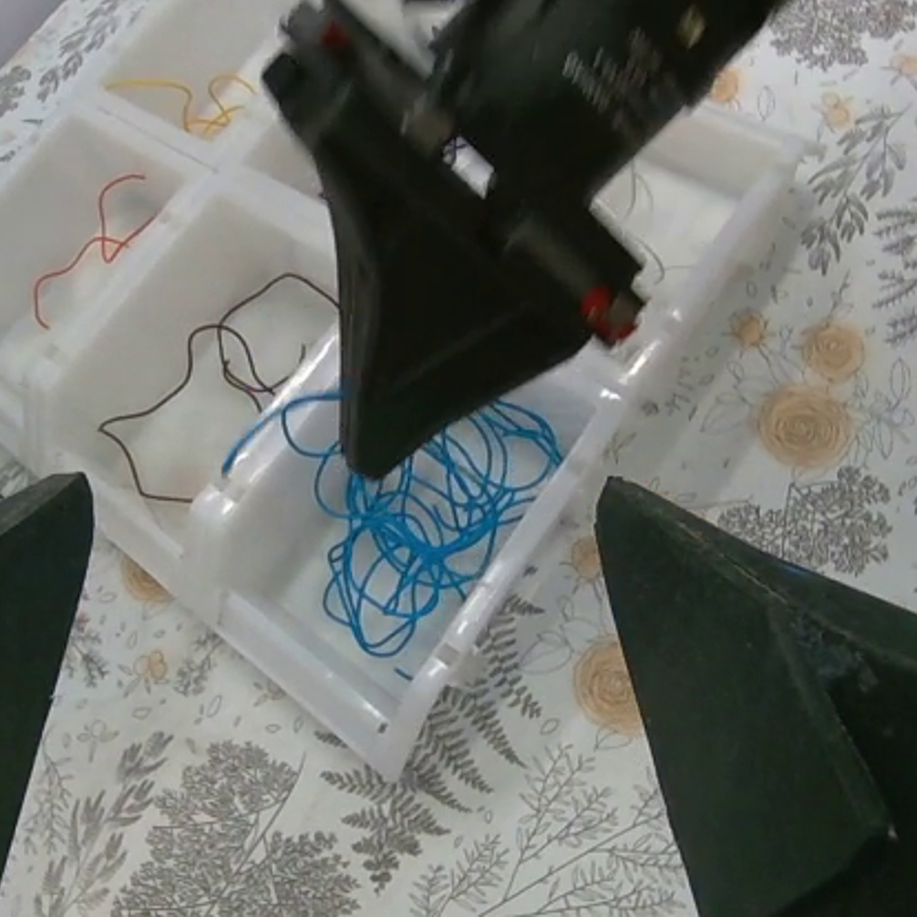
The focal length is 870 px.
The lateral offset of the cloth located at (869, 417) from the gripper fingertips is 24 cm to the right.
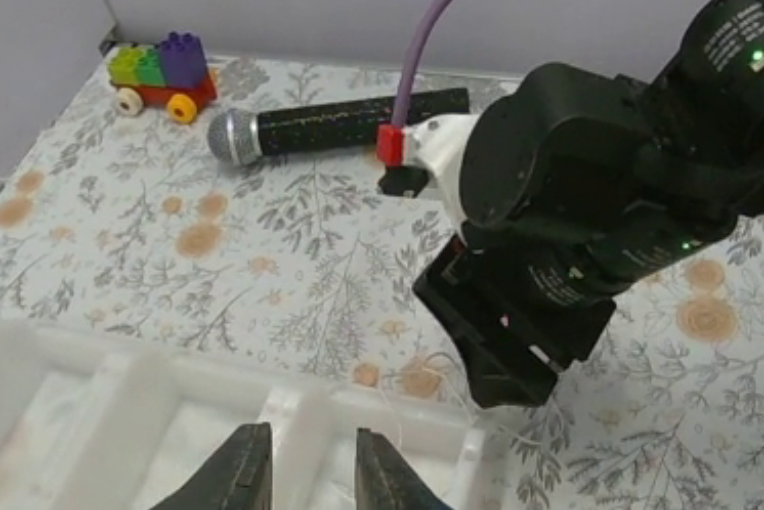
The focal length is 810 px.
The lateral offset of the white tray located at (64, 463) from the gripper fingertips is 16 cm to the left.
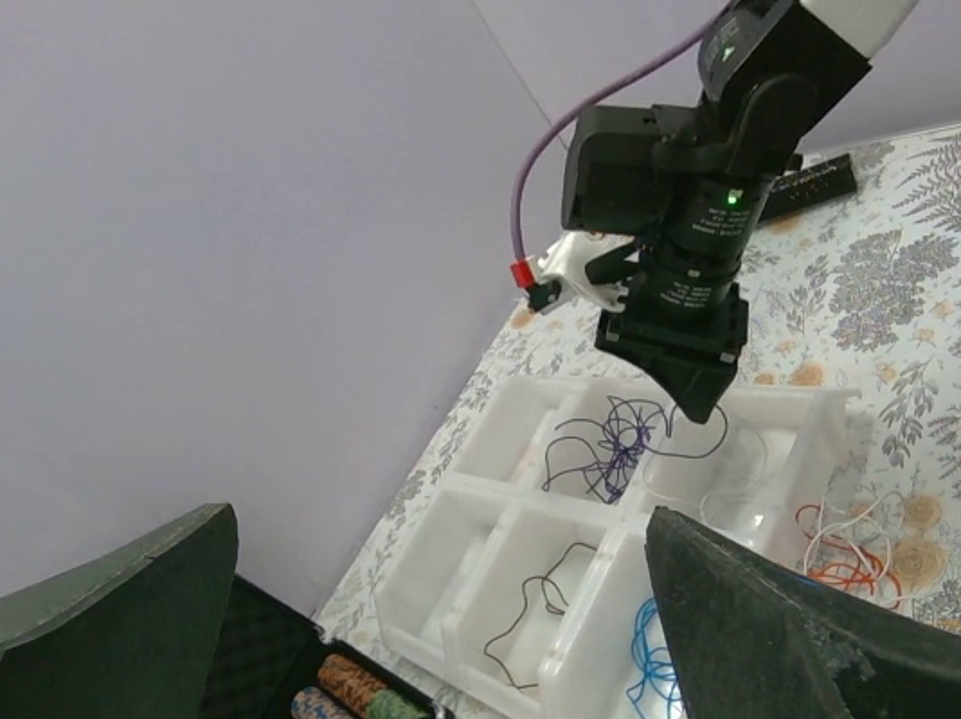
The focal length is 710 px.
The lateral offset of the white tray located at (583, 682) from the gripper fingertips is 11 cm to the right.
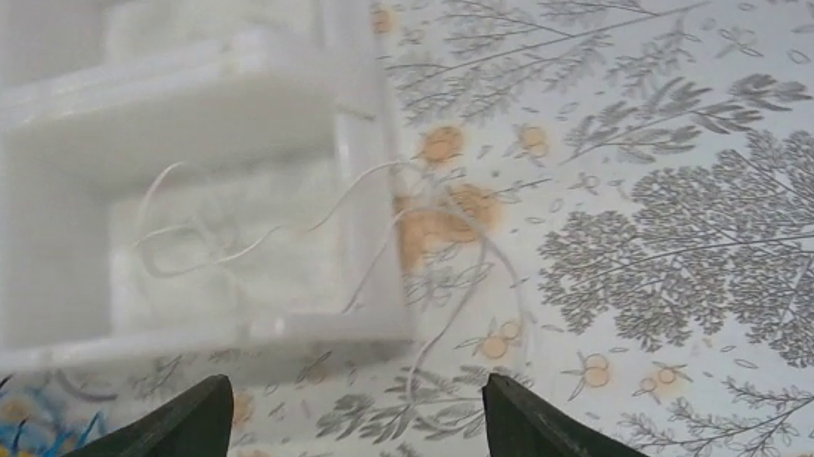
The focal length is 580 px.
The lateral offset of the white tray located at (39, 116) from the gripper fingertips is 15 cm to the left.
